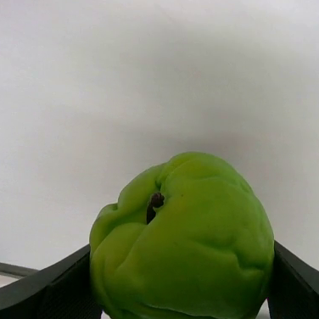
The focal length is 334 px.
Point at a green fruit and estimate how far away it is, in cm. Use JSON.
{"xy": [182, 247], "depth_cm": 9.8}
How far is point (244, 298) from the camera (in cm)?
10.5
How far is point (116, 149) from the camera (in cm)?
23.9
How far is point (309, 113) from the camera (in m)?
0.21
